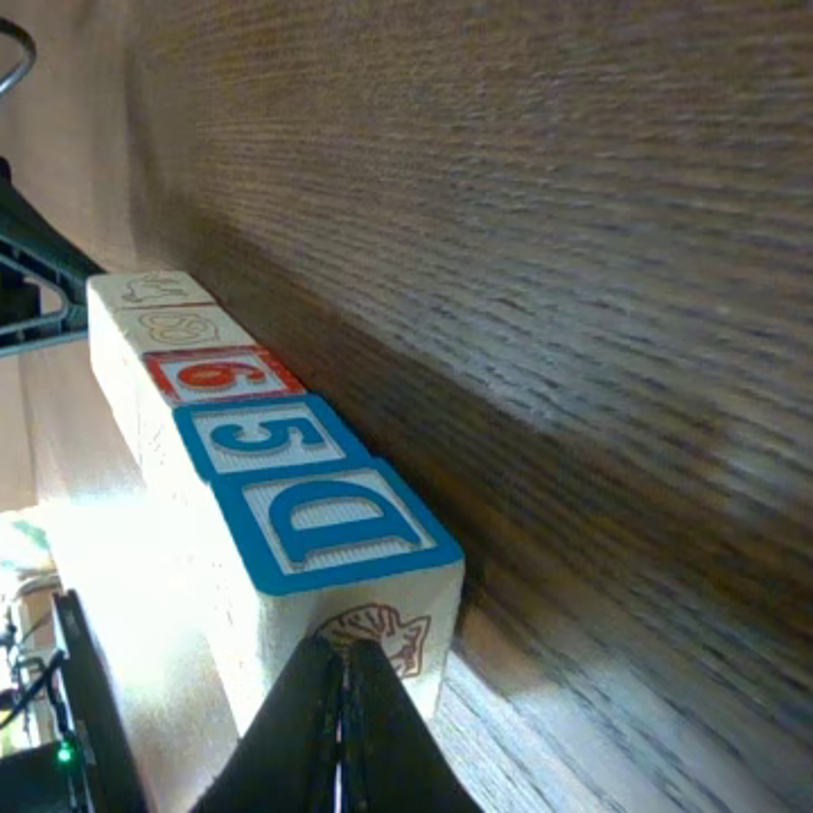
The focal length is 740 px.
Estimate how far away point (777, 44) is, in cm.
6.1
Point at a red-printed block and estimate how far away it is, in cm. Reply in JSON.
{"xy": [222, 373], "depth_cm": 15.3}
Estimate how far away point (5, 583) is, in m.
2.63
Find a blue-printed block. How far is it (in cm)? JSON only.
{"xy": [263, 432], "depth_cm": 13.1}
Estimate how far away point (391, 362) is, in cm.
12.4
